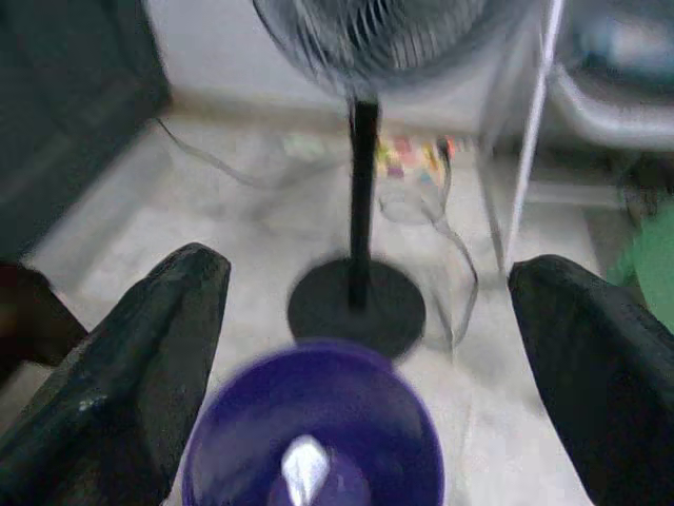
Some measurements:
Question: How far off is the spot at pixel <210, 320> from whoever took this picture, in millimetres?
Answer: 90

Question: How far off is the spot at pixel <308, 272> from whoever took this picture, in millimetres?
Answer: 918

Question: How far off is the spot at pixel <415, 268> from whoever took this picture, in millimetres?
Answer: 945

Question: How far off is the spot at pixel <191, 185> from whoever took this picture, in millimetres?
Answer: 1122

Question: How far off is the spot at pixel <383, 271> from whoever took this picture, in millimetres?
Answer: 918

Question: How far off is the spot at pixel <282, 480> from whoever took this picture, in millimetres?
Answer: 658

